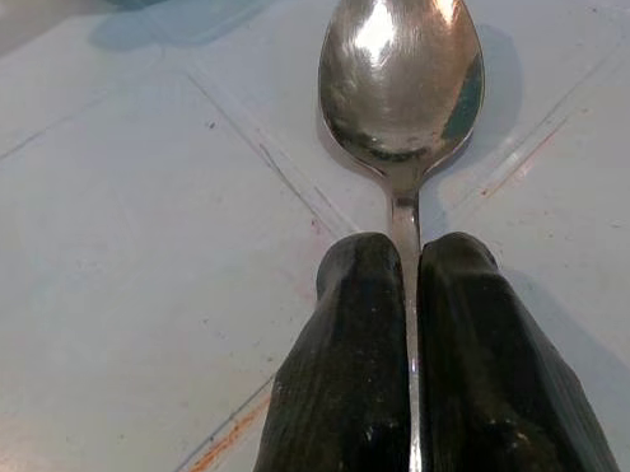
**how far away is the point at (495, 174) from the camera in this shot
Tell me briefly.**
About 4.7 inches.

**The point at (46, 314) and the point at (24, 103): distance? Tell me briefly.**
That's roughly 3.2 inches.

**Am I right that the point at (46, 314) is closer to the camera than the point at (508, 407), or not?**
No.

**What's the camera's distance to the point at (232, 277)? Tell me briefly.**
4.5 inches.

**Between the point at (465, 227) and the point at (508, 407), what's the distance? Tell me briefly.**
Looks like 2.4 inches.

